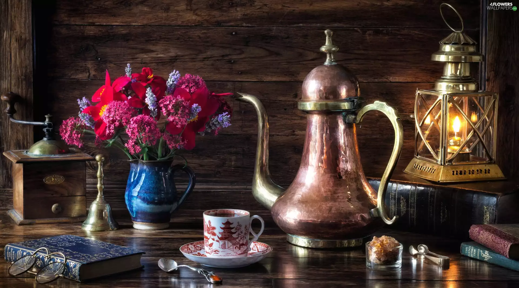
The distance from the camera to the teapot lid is 1.27 m.
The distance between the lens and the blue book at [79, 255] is 1.15 m.
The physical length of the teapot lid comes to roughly 0.12 m.
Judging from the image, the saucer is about 0.12 m long.
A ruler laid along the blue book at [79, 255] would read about 0.19 m.
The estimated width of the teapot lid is 0.08 m.
